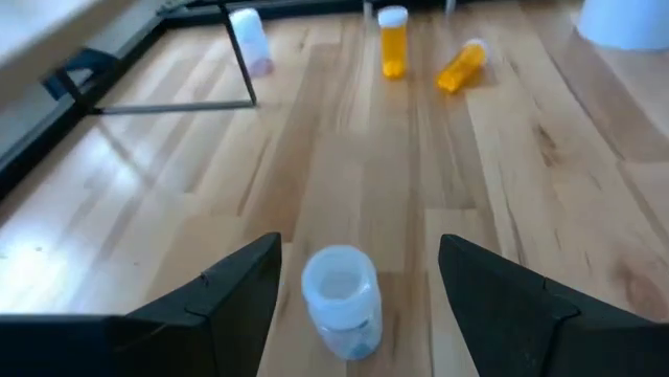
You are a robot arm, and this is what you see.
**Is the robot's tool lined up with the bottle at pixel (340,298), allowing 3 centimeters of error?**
no

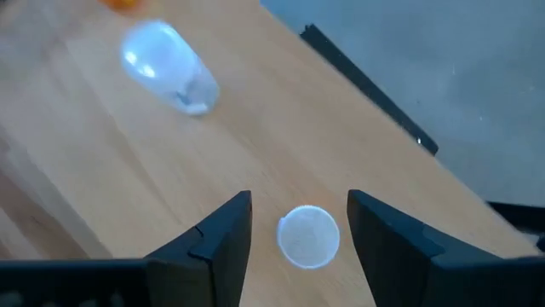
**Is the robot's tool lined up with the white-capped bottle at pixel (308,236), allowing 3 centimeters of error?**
no

